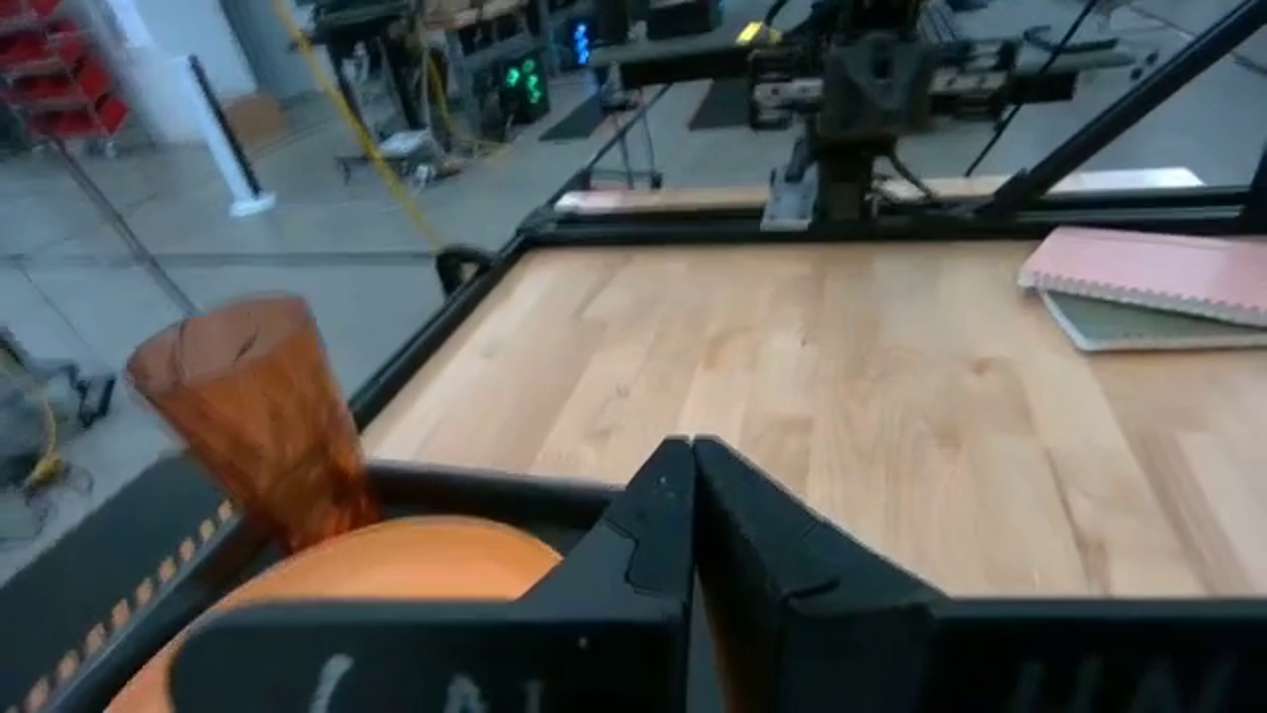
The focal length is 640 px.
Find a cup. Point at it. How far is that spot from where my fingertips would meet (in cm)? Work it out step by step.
Where the fingertips would meet: pixel (698, 475), depth ≈ 11.0 cm
Cup: pixel (230, 373), depth ≈ 31.4 cm
Forward = object depth - fingertip depth = 31.4 - 11.0 = 20.4 cm
Right of the fingertips ≈ -21.2 cm
Down from the fingertips ≈ -1.4 cm
Total distance = sqrt(forward^2 + right^2 + down^2) = sqrt(20.4^2 + (-21.2)^2 + (-1.4)^2) = 29.5 cm
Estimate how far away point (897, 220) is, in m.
0.683
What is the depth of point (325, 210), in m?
4.263
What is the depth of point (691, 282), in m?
0.676
